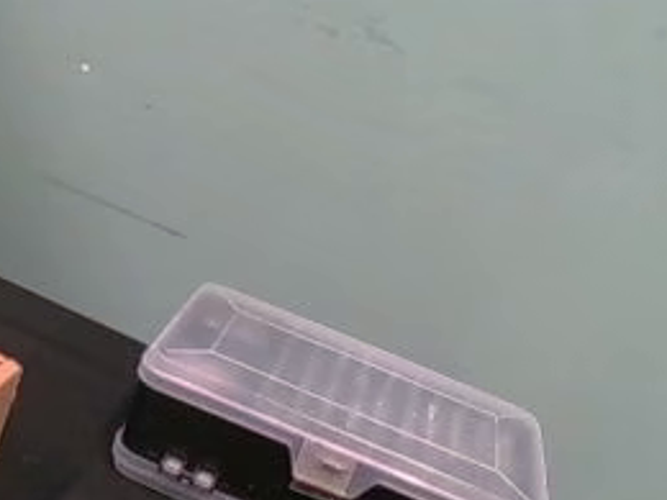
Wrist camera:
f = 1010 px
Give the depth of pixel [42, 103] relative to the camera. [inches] 28.7 in
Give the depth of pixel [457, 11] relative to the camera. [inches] 25.9 in
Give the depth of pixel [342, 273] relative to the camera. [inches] 28.2 in
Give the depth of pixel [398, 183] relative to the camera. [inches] 27.2 in
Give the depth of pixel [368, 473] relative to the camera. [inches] 14.0 in
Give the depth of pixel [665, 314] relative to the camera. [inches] 26.7 in
